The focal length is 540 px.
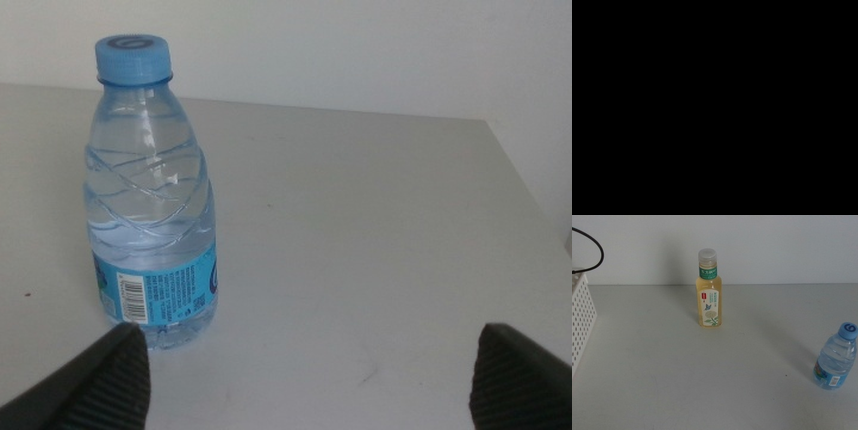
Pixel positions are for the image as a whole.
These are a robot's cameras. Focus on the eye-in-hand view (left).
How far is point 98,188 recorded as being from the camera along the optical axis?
0.251 meters

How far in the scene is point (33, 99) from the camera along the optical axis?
23.62 inches

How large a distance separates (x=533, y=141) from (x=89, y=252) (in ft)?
1.663

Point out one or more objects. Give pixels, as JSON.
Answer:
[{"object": "water bottle", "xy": [153, 197]}]

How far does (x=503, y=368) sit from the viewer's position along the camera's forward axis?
0.341 ft

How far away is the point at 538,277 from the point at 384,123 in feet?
0.907

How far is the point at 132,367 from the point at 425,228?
0.344 meters

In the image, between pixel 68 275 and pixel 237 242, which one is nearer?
pixel 68 275

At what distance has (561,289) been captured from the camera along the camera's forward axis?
1.197 ft

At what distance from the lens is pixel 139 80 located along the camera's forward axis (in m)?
0.225

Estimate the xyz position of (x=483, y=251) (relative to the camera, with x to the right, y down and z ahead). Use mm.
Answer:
(144, 27, 398)

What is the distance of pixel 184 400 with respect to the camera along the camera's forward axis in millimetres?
268

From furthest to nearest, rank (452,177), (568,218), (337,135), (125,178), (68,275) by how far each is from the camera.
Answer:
(568,218) > (337,135) > (452,177) > (68,275) > (125,178)

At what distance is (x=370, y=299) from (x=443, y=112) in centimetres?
34.3

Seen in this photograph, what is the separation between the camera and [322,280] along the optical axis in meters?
0.357

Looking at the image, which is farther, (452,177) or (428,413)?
(452,177)

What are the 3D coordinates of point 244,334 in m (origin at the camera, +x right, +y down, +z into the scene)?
(-0.024, 0.069, 0.309)

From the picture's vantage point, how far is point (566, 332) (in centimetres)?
32.9
